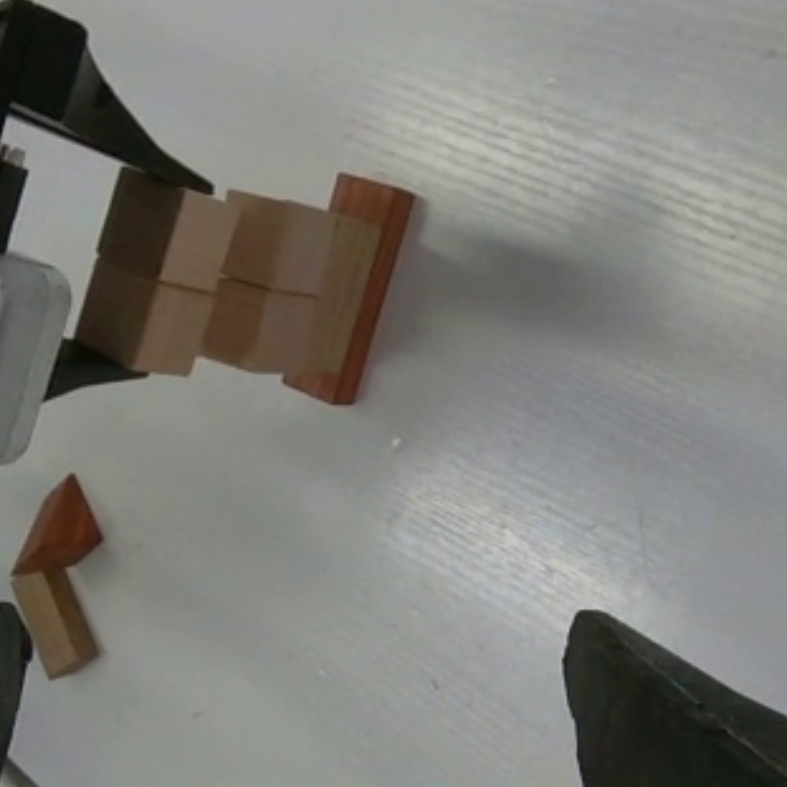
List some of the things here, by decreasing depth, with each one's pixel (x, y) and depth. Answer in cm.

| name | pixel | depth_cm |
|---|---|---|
| brown triangular wooden block | [64, 530] | 50.6 |
| small rectangular wooden block | [287, 246] | 34.5 |

